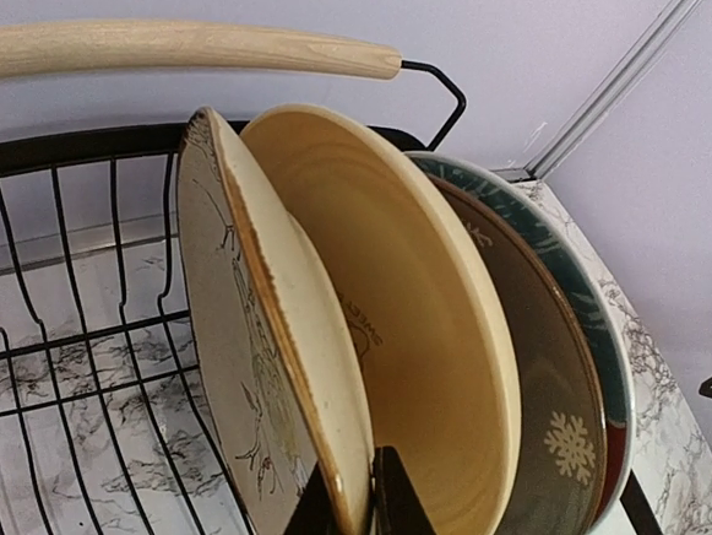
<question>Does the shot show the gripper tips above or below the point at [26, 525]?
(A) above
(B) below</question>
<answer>A</answer>
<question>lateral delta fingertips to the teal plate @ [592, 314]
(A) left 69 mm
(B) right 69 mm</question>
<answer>B</answer>
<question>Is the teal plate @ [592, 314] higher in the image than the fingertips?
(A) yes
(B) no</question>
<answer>A</answer>
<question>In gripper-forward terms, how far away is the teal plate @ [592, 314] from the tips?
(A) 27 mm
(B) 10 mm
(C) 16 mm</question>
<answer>A</answer>
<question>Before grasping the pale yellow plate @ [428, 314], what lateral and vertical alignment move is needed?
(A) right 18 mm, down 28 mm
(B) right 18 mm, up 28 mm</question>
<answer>B</answer>
